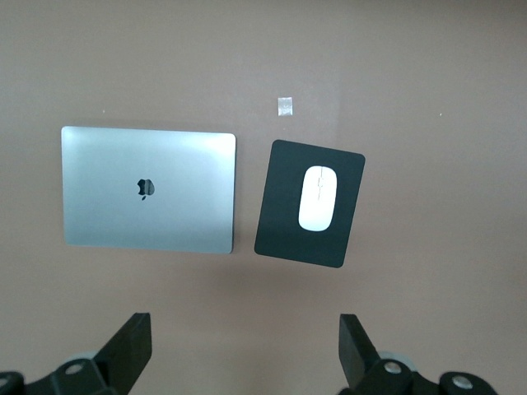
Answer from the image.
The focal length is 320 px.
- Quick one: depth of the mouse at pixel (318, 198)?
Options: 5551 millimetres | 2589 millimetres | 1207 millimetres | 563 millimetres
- 563 millimetres
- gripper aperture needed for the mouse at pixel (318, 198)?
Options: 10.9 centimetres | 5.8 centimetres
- 5.8 centimetres
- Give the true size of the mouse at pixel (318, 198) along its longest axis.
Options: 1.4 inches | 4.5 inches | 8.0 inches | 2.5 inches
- 4.5 inches
